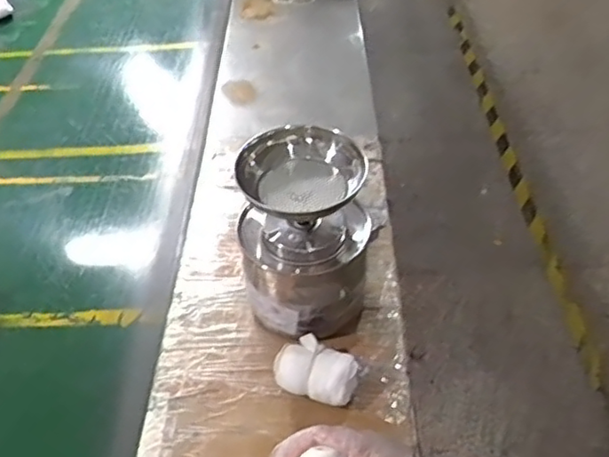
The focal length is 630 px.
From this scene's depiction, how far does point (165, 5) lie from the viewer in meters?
1.52

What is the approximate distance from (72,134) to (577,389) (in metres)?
1.26

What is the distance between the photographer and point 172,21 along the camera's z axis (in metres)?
1.45

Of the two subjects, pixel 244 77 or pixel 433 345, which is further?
pixel 433 345

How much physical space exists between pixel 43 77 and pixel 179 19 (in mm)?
340

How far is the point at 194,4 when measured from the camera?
152.4cm

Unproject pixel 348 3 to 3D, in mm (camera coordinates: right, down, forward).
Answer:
(103, -525, 1475)

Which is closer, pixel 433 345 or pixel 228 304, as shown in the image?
pixel 228 304

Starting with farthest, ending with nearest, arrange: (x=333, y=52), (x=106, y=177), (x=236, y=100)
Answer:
1. (x=333, y=52)
2. (x=236, y=100)
3. (x=106, y=177)

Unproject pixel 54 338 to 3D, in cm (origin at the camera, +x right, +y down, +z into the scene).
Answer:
(-30.3, 13.3, 76.7)

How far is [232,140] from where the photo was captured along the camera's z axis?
1.02 metres

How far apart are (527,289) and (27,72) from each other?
132.8cm

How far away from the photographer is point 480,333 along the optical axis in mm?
1577

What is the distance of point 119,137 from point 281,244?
0.57 m

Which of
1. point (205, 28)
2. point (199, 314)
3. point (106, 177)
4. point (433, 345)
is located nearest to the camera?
point (199, 314)

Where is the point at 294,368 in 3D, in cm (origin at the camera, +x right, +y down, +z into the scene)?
(-1.0, 14.1, 63.6)

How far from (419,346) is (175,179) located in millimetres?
841

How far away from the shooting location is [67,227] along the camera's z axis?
935 mm

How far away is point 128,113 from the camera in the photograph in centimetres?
113.8

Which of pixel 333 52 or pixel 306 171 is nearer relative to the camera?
pixel 306 171

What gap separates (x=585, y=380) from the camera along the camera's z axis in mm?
1527

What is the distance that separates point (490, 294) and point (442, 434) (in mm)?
552

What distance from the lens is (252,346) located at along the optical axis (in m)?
0.70
